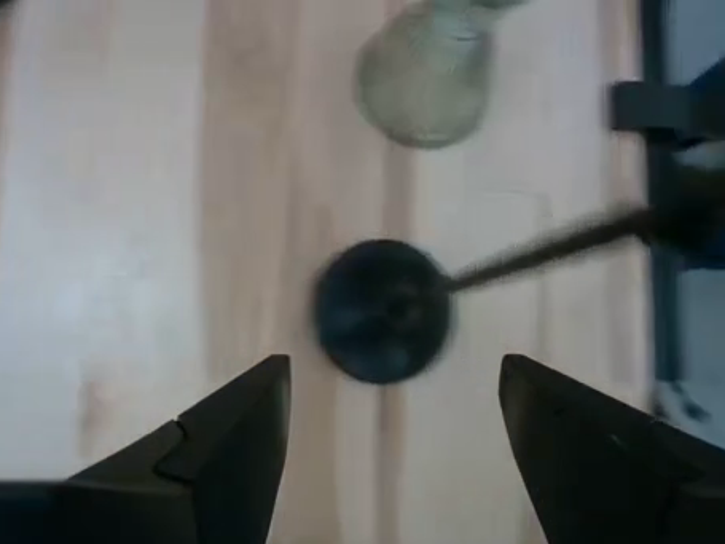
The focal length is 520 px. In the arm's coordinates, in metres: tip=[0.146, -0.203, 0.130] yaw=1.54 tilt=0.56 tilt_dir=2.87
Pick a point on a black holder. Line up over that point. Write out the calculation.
Black holder: pixel (383, 311)
Spot straight below the gripper: (329, 388)
Gap right in the picture: about 0.025 m
Gap up in the picture: about 0.038 m
Picture right, in the arm's axes = (cos(yaw), sin(yaw)) = (cos(1.54), sin(1.54)) = (0.031, 1.000)
Picture up, in the arm's axes = (-sin(yaw), cos(yaw)) = (-1.000, 0.031)
Move = gap right * picture right + gap up * picture up = 0.025 * (0.031, 1.000) + 0.038 * (-1.000, 0.031) = (-0.037, 0.026) m
Target = tip + move = (0.146, -0.203) + (-0.037, 0.026) = (0.109, -0.177) m
Length of the move = sqrt((-0.037)^2 + 0.026^2) = 0.045 m
Lined up before the move (within 0.02 m)? 0.045 >= 0.02, so no
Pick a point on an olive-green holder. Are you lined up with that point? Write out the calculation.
Olive-green holder: pixel (427, 83)
Spot straight below the gripper: (329, 388)
Gap right in the picture: about 0.042 m
Gap up in the picture: about 0.142 m
Picture right, in the arm's axes = (cos(yaw), sin(yaw)) = (cos(1.54), sin(1.54)) = (0.031, 1.000)
Picture up, in the arm's axes = (-sin(yaw), cos(yaw)) = (-1.000, 0.031)
Move = gap right * picture right + gap up * picture up = 0.042 * (0.031, 1.000) + 0.142 * (-1.000, 0.031) = (-0.141, 0.046) m
Target = tip + move = (0.146, -0.203) + (-0.141, 0.046) = (0.005, -0.157) m
Length of the move = sqrt((-0.141)^2 + 0.046^2) = 0.148 m
Lined up (within 0.02 m)? 0.148 >= 0.02, so no
